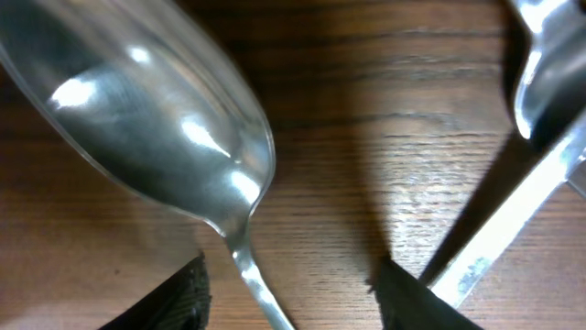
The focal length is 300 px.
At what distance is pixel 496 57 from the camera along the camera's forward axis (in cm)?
6.5

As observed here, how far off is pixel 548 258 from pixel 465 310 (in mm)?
31

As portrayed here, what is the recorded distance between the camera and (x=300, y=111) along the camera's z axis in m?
0.071

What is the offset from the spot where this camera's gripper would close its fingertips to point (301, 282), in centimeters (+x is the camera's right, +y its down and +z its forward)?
(0.4, 0.5, 0.4)

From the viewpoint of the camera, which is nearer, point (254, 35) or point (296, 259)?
point (254, 35)

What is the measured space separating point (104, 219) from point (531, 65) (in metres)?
0.118

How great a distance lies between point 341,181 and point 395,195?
0.051ft

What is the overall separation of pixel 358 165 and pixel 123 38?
6.1 centimetres

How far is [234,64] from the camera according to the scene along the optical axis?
66 millimetres

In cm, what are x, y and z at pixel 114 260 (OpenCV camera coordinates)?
(-5.7, 3.2, 9.6)

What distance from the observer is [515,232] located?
0.087 m

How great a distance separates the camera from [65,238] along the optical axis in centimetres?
9.2

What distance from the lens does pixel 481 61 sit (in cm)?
6.5

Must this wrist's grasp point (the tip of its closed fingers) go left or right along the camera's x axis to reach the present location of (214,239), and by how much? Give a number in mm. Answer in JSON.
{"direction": "left", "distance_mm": 23}

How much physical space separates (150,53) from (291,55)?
3.0cm

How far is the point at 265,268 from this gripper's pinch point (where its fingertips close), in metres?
0.008

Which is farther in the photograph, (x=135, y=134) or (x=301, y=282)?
(x=301, y=282)

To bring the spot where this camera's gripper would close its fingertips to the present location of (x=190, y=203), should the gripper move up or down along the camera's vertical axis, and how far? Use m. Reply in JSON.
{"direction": "up", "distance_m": 0.024}

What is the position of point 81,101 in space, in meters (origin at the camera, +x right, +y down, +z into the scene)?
(-0.046, -0.014, 0.065)

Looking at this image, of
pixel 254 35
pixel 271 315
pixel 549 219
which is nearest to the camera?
pixel 254 35

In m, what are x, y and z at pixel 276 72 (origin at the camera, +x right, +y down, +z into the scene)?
(-0.003, -0.021, 0.067)

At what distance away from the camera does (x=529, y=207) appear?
0.271 feet

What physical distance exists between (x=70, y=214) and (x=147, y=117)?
46mm

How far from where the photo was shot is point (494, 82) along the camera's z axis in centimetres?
6.7

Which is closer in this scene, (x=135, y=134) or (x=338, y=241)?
(x=135, y=134)

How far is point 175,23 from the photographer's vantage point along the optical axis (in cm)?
6.0

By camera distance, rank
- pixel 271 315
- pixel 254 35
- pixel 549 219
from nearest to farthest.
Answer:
pixel 254 35 < pixel 549 219 < pixel 271 315
